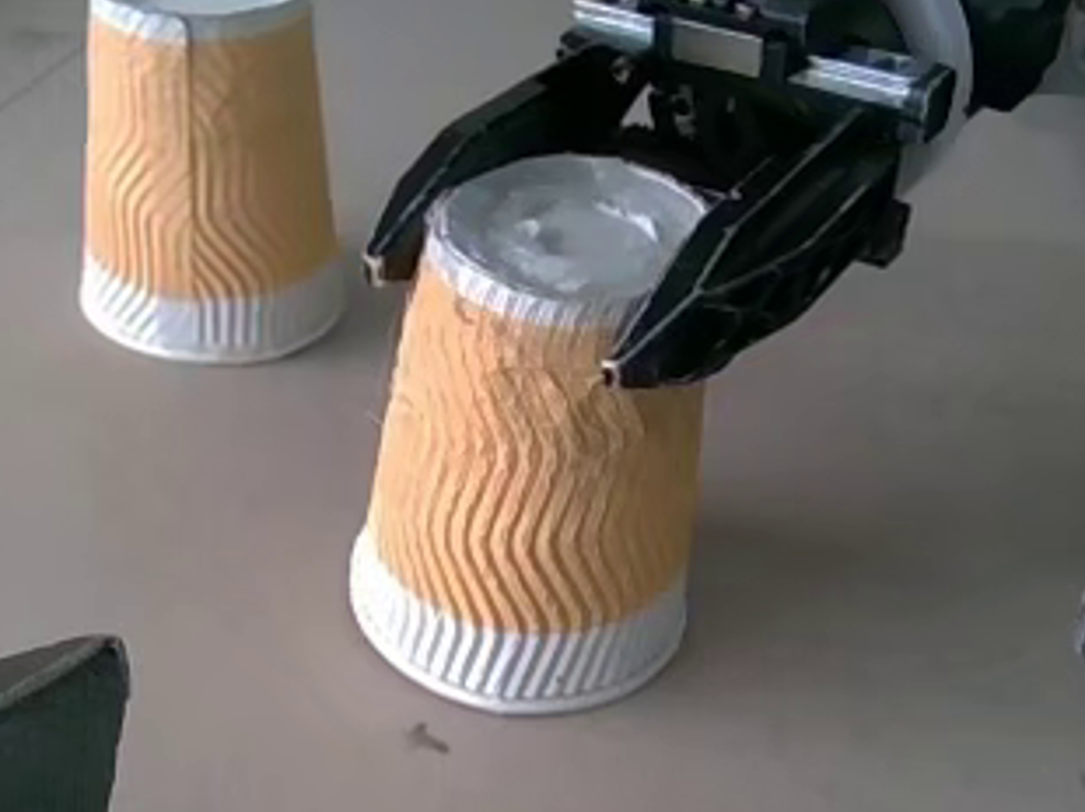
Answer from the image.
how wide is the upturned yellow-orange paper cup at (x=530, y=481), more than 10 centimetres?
Nope.
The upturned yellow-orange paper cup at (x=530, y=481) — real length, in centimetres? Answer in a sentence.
It comes to about 10.4 centimetres.
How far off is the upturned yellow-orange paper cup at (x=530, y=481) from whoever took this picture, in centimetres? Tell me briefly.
Roughly 24.6 centimetres.
